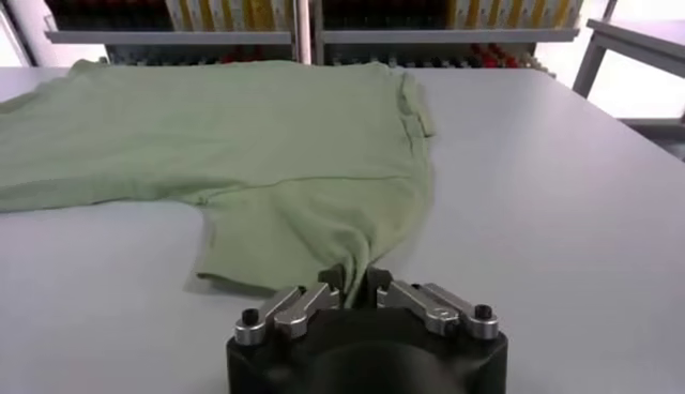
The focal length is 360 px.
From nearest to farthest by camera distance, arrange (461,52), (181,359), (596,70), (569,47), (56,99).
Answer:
(181,359), (56,99), (596,70), (461,52), (569,47)

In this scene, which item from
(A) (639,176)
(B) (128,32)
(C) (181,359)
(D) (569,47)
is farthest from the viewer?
(D) (569,47)

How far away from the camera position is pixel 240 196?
301 mm

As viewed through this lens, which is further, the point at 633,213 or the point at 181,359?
the point at 633,213

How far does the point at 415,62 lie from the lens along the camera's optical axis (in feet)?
4.759

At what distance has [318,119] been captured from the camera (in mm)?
440

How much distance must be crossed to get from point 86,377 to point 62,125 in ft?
1.250

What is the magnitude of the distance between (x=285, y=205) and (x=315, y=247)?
55 millimetres

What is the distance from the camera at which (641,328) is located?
208mm

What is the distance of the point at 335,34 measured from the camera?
1.222 m

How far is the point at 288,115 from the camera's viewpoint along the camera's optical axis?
0.453 metres

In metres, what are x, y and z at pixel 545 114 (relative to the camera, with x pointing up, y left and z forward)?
(0.114, -0.260, 0.461)

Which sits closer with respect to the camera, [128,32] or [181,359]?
[181,359]

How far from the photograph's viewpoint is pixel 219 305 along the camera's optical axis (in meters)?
0.217

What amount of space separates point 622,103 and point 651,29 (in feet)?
4.466

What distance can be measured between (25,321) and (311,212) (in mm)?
189

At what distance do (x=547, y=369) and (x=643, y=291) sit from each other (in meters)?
0.101

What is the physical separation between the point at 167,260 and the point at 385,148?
9.19 inches

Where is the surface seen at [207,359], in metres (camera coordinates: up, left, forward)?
(-0.085, 0.076, 0.191)

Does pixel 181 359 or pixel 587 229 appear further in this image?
pixel 587 229

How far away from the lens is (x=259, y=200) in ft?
0.973

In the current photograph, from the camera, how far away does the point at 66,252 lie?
0.256 m

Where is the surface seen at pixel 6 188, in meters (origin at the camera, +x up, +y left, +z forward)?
(0.011, 0.291, 0.302)
